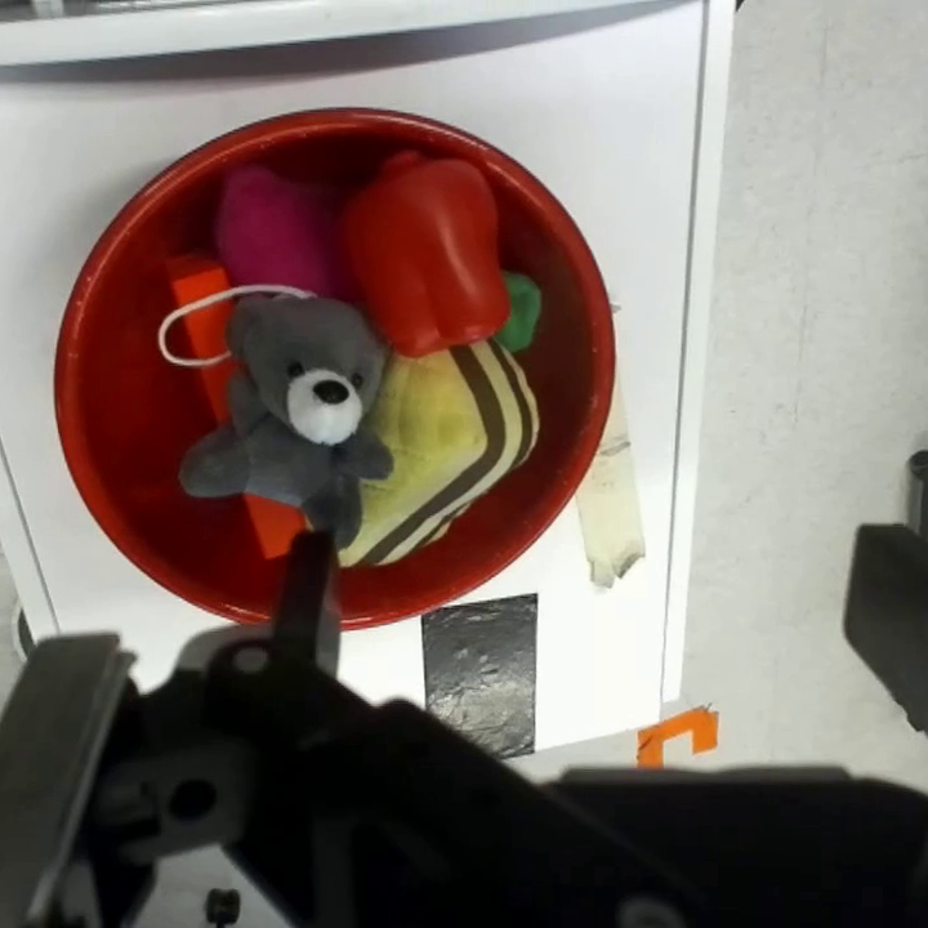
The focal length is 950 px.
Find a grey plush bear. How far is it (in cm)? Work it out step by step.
Pixel: (294, 453)
Edges: (276, 499), (341, 303)
Span in pixels = √((341 - 276)² + (499 - 303)²) = 206 px
Physical span ≈ 5.5 cm
Depth = focal length · physical span / span in pixels = 950 · 5.5 / 206 = 25.4 cm
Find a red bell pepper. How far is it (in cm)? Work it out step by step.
Pixel: (420, 221)
Edges: (401, 152), (452, 345)
Span in pixels = √((452 - 401)² + (345 - 152)²) = 200 px
Physical span ≈ 5.0 cm
Depth = focal length · physical span / span in pixels = 950 · 5.0 / 200 = 23.8 cm
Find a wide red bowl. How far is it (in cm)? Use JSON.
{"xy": [134, 414], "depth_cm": 27.9}
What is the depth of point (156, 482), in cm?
28.7
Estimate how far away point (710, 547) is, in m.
1.38
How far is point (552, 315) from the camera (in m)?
0.29
